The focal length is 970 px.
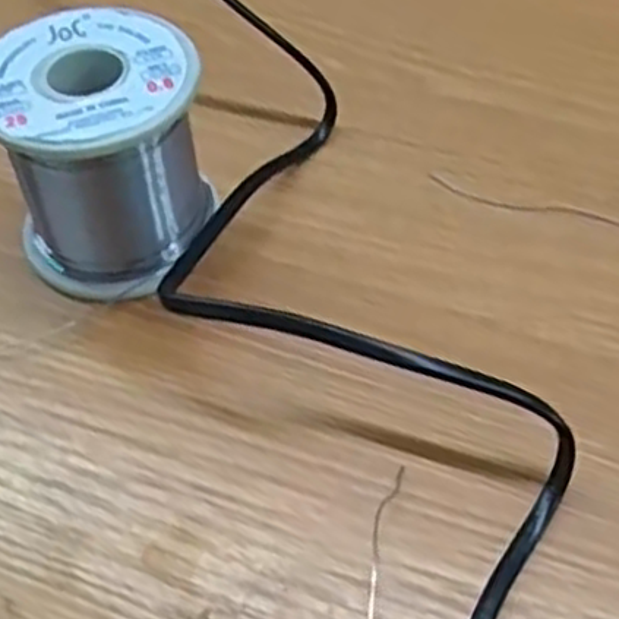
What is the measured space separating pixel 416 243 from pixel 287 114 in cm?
8.1

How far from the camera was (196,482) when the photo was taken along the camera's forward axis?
0.258 meters

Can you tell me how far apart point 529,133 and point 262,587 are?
0.184 metres

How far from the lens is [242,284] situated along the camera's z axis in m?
0.298

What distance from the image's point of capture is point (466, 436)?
0.864 feet

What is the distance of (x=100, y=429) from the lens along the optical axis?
10.62 inches

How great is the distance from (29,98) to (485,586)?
174 millimetres

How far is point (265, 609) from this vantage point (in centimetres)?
23.6

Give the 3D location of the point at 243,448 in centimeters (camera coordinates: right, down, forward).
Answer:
(-1.8, 3.7, 26.5)

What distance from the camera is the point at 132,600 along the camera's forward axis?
9.43 inches

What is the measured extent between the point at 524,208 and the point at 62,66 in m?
0.152

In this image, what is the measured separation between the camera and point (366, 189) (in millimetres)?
326

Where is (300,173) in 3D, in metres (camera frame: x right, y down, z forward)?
(-0.003, -0.047, 0.330)

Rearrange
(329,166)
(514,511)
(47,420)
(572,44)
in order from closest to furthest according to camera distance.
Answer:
1. (514,511)
2. (47,420)
3. (329,166)
4. (572,44)

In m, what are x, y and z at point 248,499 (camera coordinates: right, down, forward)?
(-0.016, 0.049, 0.255)

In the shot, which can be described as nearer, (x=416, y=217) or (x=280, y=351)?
(x=280, y=351)

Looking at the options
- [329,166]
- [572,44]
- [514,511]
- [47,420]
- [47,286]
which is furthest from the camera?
[572,44]

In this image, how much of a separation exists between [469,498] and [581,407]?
0.043 m

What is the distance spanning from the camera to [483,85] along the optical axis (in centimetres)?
35.5

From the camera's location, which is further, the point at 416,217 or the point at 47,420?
the point at 416,217

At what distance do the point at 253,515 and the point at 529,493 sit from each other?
0.232ft

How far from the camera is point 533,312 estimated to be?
11.43 inches

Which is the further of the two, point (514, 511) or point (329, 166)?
point (329, 166)
